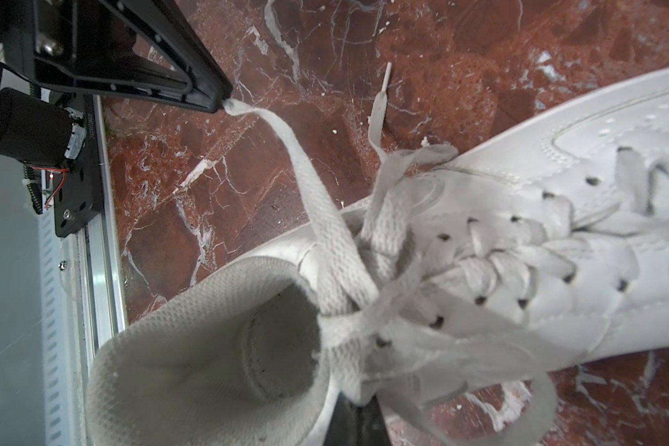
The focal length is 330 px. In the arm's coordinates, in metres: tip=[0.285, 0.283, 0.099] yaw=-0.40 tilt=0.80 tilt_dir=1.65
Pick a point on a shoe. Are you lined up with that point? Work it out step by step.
Shoe: pixel (625, 228)
Spot straight below the gripper: (421, 354)
Gap right in the image ≈ 0.076 m
Gap up in the image ≈ 0.044 m
Image right, in the arm's axes = (cos(yaw), sin(yaw)) = (cos(-0.40), sin(-0.40)) = (0.921, -0.389)
Image up, in the arm's axes = (-sin(yaw), cos(yaw)) = (0.389, 0.921)
Move = gap right × image right + gap up × image up = 0.076 × (0.921, -0.389) + 0.044 × (0.389, 0.921) = (0.087, 0.011) m
Target = tip + move = (0.285, 0.283) + (0.087, 0.011) = (0.372, 0.294) m
Distance to move = √(0.087² + 0.011²) = 0.088 m
Lined up (within 0.02 m)? 0.088 ≥ 0.02, so no
